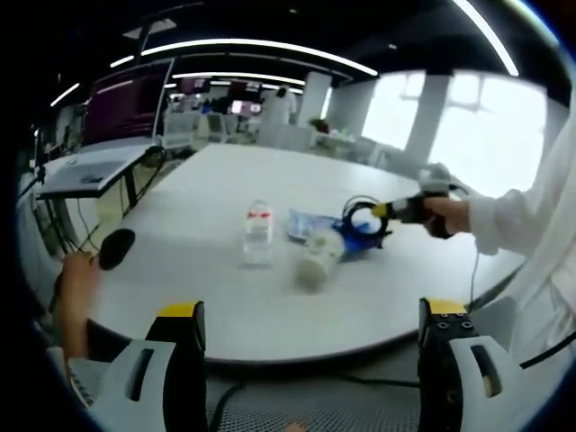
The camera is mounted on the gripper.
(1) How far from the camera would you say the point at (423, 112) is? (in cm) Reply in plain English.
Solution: It's 245.9 centimeters away.
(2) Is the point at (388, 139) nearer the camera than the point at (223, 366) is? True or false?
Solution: false
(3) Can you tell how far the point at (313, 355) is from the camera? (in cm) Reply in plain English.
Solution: About 19.9 centimeters.
